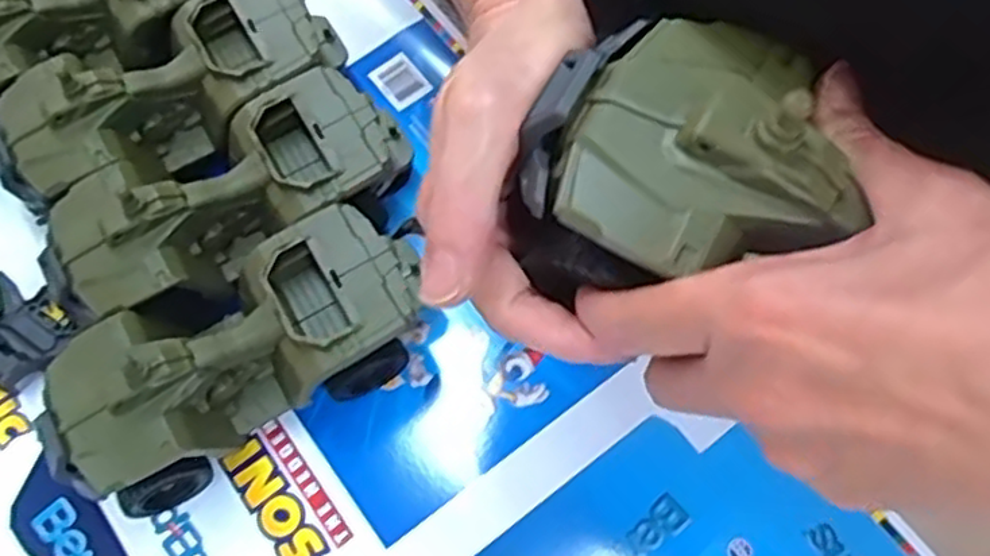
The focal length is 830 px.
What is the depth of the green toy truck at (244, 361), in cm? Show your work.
Edges: (41, 442), (416, 253)
True size ~ 21.2 cm
Apparent size = sqrt((416 - 41)**2 + (442 - 253)**2) = 420 px
Distance from the camera = focal length * true size / apparent size = 830 * 21.2 / 420 = 41.9 cm
